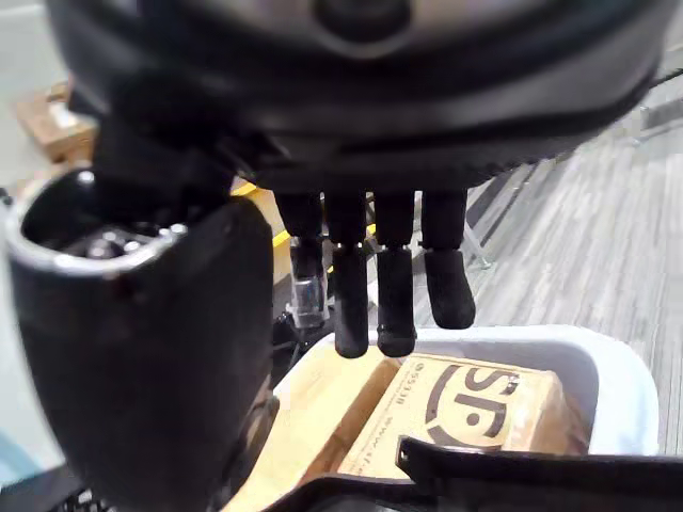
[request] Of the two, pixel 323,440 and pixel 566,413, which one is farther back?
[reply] I think pixel 323,440.
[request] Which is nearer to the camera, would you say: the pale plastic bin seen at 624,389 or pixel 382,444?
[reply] Going with the pale plastic bin seen at 624,389.
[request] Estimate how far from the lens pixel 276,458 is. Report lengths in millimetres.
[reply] Roughly 305 mm from the viewpoint.
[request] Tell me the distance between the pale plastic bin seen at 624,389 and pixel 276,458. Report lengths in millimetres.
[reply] Best guess: 282 mm.
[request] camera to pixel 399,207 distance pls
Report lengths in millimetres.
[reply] Around 100 mm.
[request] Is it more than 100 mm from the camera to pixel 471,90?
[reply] no
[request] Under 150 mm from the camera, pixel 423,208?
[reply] yes
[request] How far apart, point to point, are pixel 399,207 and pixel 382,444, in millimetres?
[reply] Straight line: 220 mm.
